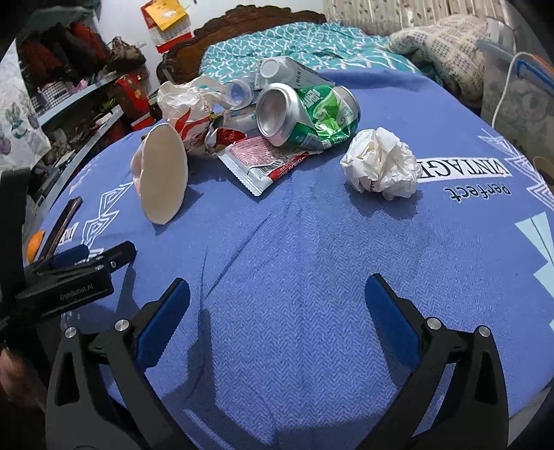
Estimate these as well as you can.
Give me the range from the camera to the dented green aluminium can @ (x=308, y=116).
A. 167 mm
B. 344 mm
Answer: A
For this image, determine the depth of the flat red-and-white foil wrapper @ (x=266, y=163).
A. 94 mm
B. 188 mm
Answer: B
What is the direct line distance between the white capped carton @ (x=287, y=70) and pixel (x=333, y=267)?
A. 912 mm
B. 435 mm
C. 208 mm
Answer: C
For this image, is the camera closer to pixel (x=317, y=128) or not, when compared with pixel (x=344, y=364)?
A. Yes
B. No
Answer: B
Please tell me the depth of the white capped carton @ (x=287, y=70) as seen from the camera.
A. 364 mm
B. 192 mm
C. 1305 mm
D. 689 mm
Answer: B
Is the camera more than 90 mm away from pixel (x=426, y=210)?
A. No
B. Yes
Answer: B
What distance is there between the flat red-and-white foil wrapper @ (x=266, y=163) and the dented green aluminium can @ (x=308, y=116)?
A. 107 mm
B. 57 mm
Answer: B
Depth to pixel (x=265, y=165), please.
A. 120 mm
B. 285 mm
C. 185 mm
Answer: C
